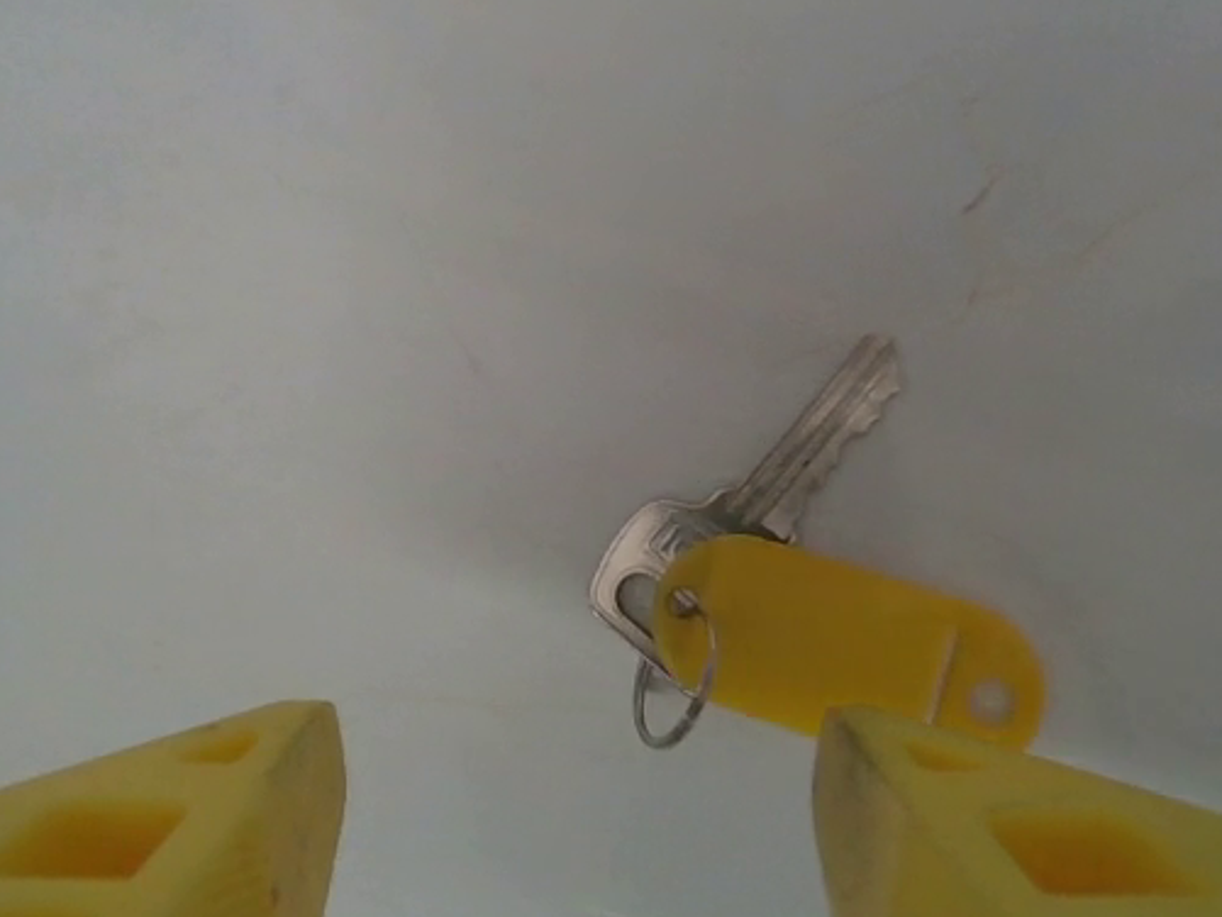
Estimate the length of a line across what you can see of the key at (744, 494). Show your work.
Real size ~ 5.3 cm
Opposite edges: (614, 628), (892, 345)
Size in the image = sqrt((892 - 614)**2 + (628 - 345)**2) = 397 px
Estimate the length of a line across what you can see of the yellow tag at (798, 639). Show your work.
Real size ~ 4.9 cm
Opposite edges: (659, 597), (1039, 713)
Size in the image = sqrt((1039 - 659)**2 + (713 - 597)**2) = 397 px
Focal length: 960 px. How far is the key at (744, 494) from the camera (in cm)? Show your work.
Depth = focal length * real size / size in the image = 960 * 5.3 / 397 = 12.8 cm
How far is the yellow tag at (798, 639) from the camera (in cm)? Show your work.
Depth = focal length * real size / size in the image = 960 * 4.9 / 397 = 11.8 cm
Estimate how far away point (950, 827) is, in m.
0.067
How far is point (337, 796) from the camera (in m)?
0.094
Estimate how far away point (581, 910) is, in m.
0.128
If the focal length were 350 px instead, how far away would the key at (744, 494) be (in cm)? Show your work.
Depth = focal length * real size / size in the image = 350 * 5.3 / 397 = 4.7 cm
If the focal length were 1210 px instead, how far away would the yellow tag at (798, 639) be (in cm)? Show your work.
Depth = focal length * real size / size in the image = 1210 * 4.9 / 397 = 14.9 cm
